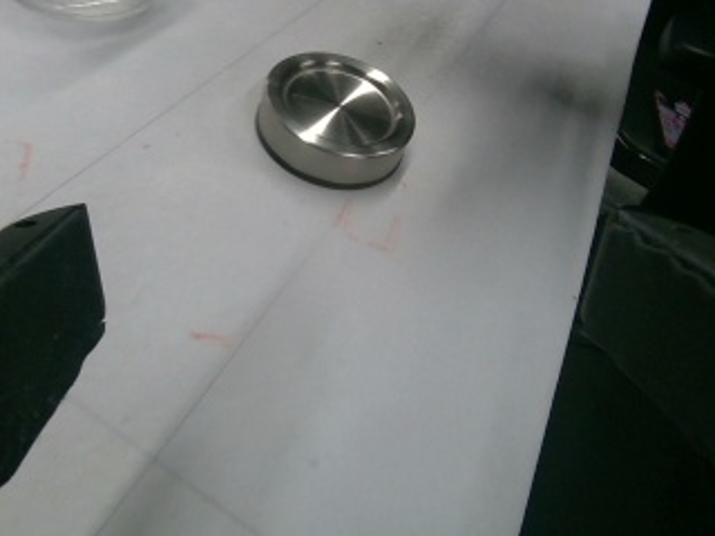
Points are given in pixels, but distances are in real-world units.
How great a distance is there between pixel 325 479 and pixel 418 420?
0.129 ft

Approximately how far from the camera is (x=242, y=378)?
0.157m

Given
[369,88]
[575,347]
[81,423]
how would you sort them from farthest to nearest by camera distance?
1. [369,88]
2. [575,347]
3. [81,423]

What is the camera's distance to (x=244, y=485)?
140 mm

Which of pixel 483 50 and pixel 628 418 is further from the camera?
pixel 483 50

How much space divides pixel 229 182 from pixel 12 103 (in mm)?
95

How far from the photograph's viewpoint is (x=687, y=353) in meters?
0.072

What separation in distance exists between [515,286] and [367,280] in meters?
0.069

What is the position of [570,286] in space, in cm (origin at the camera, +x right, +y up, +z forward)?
(9.7, -0.9, 23.0)

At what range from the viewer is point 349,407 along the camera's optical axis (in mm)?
164

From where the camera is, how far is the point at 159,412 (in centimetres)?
14.3

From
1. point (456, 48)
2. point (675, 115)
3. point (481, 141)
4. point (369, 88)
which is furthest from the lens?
point (675, 115)

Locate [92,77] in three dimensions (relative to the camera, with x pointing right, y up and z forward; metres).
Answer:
(-0.120, 0.087, 0.209)

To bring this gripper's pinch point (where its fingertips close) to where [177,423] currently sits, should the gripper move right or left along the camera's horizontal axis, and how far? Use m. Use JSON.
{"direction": "left", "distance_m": 0.050}

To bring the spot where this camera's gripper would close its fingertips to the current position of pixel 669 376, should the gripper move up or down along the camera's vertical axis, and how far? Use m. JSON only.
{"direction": "down", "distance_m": 0.020}

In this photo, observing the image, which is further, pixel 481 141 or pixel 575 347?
pixel 481 141

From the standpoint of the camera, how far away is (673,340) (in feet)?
0.242

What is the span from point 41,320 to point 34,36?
0.710 feet

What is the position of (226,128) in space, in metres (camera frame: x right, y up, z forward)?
(-0.060, 0.064, 0.218)

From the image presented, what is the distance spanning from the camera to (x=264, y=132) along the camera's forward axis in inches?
8.38

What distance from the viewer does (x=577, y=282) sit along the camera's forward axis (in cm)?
23.3

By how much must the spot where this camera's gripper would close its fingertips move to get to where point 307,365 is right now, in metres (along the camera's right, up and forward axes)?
(-0.012, -0.038, 0.060)

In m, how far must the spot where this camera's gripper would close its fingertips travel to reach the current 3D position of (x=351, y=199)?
0.112

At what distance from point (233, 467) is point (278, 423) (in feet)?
0.063

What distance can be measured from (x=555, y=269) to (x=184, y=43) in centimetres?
21.4

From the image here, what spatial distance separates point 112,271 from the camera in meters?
0.162
